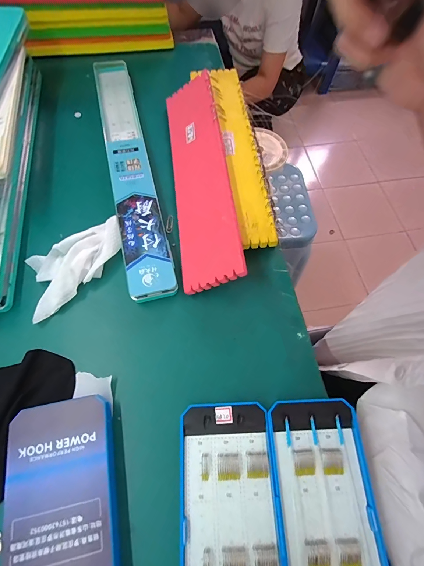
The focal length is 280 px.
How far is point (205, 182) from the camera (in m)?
0.384
